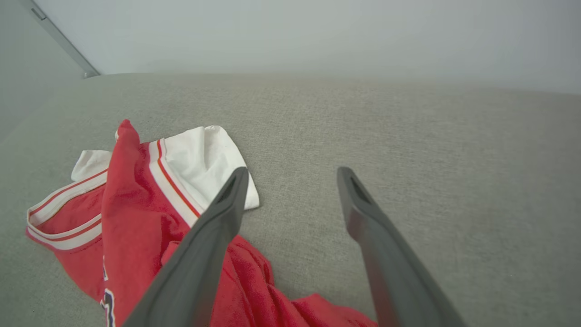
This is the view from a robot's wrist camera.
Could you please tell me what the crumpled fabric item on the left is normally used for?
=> Wearing as clothing
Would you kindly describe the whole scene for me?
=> A crumpled red garment with white panels and striped trim lies on a plain grey surface, mostly toward the lower left. Two dark gripper fingers reach in from the bottom of the view. A pale, blank wall or panel runs along the back, and the right side of the surface is empty.
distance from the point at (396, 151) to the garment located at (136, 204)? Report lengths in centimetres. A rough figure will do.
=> 26 cm
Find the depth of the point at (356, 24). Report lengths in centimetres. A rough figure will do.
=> 42 cm
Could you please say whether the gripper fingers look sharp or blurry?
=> Somewhat blurry
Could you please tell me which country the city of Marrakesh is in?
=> Morocco
